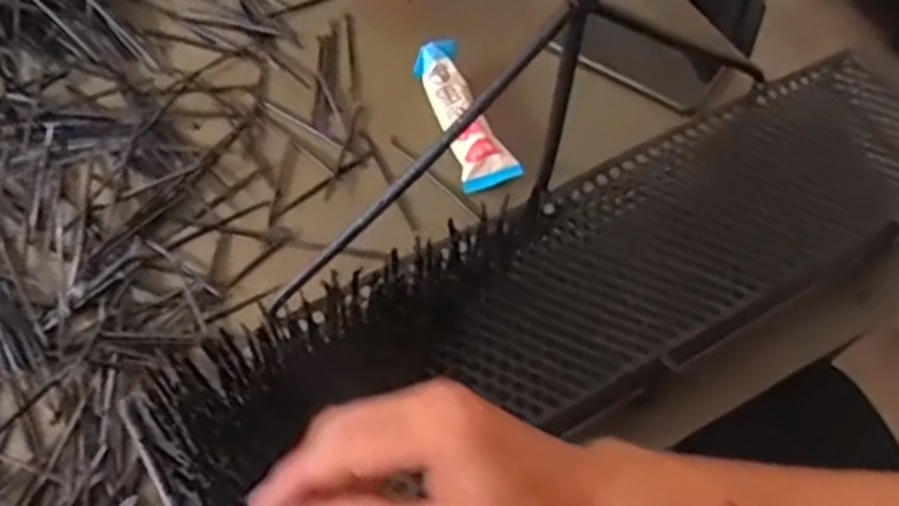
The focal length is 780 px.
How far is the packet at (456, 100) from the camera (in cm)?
64.3
